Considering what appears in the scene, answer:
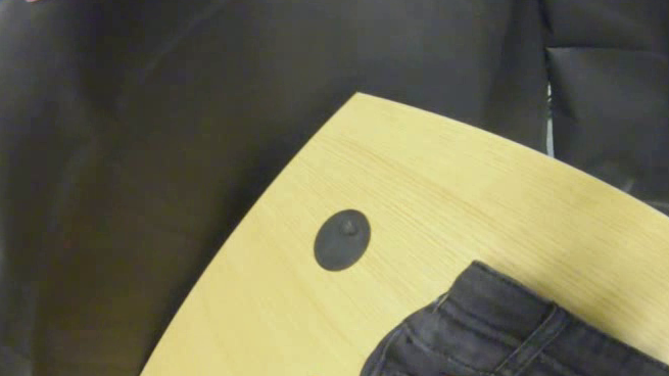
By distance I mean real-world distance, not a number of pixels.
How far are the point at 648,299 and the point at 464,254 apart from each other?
0.126m

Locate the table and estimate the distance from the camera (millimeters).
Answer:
(456,180), 236 millimeters

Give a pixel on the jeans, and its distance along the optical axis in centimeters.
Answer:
(537,364), 11.0 centimeters

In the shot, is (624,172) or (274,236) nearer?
(274,236)

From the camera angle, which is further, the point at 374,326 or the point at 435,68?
the point at 435,68

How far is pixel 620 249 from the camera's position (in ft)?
0.445

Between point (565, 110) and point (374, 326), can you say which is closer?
point (374, 326)

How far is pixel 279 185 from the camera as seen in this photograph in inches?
14.35

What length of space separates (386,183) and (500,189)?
9.6 cm

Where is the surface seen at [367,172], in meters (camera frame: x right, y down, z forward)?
(0.029, -0.017, 0.295)

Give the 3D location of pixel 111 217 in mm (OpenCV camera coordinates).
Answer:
(-229, 20, 279)

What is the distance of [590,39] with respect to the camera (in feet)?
1.276

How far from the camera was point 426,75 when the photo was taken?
0.403 meters

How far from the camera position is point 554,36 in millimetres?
436

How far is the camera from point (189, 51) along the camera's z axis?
269 millimetres

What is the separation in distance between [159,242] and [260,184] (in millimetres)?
140

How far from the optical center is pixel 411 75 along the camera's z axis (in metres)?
0.397

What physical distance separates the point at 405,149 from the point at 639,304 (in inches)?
8.99

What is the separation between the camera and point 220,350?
283 millimetres
